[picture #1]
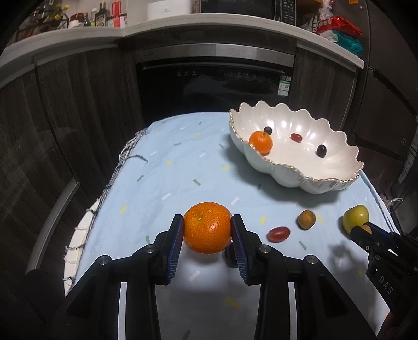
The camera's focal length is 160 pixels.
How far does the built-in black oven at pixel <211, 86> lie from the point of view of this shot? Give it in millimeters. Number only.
518
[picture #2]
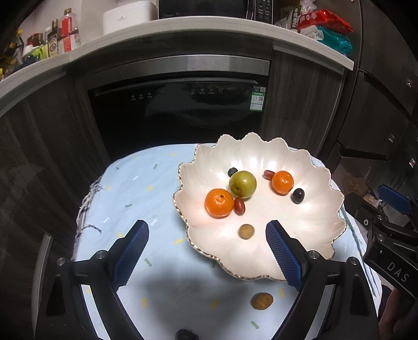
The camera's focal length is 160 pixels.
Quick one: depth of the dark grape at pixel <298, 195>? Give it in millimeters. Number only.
262
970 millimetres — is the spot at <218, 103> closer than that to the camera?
Yep
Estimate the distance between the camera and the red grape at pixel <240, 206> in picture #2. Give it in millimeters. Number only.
255
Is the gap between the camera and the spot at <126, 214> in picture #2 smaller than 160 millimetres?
Nope
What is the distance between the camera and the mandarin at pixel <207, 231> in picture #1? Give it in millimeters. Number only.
109
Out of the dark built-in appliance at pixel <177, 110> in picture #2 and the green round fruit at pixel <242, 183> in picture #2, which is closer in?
green round fruit
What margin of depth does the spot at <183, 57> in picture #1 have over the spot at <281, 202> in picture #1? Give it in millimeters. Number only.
224
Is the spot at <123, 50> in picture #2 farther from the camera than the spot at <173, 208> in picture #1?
Yep
